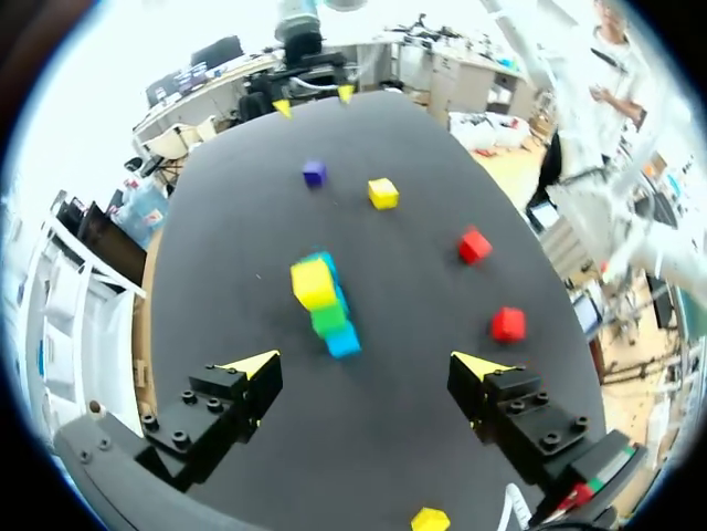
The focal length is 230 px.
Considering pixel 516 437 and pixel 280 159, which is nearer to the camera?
pixel 516 437

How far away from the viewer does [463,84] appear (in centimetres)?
128.4

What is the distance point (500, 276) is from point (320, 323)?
0.831ft

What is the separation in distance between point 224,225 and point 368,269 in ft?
0.877

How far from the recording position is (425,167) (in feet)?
1.299

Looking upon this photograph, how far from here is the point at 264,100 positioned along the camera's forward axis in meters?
1.595

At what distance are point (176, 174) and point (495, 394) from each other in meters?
2.490

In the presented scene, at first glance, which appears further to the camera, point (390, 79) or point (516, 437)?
point (390, 79)

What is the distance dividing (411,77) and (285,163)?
2.446 m

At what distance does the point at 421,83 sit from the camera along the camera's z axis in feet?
6.182

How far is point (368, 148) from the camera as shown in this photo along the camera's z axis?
1.394 feet

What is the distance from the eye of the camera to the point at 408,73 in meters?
1.804

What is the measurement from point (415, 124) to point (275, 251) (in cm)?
44.2

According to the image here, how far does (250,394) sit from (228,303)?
0.859 feet

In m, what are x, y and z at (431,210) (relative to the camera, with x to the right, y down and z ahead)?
(0.105, -0.094, 0.347)

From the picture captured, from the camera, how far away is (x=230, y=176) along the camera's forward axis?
0.414 metres

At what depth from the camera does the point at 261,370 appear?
8.3 centimetres

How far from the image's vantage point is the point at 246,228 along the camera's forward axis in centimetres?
34.5

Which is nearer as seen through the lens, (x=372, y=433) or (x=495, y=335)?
(x=372, y=433)

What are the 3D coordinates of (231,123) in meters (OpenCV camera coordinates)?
(-1.550, -1.715, 1.979)

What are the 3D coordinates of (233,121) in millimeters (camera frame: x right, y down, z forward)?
(-1537, -1756, 1994)

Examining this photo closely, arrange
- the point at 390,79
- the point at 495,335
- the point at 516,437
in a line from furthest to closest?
the point at 390,79
the point at 495,335
the point at 516,437

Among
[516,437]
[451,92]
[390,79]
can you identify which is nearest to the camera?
[516,437]
